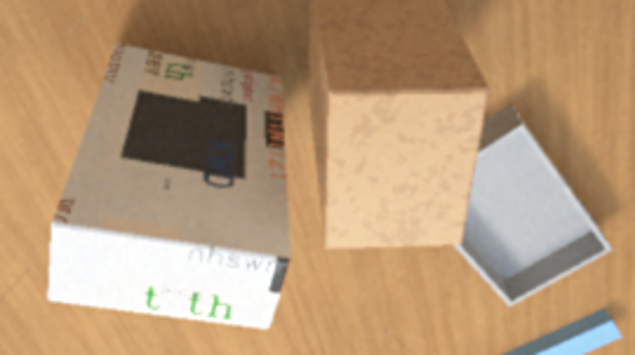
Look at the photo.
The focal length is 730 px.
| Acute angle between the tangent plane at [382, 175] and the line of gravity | 90° |
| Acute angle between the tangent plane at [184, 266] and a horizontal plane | 0° |
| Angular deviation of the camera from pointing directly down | 35° |
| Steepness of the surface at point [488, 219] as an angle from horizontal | 0° |
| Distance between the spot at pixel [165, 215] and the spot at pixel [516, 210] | 16.6 centimeters |
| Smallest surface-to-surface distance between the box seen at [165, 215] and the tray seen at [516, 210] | 5.6 centimeters |
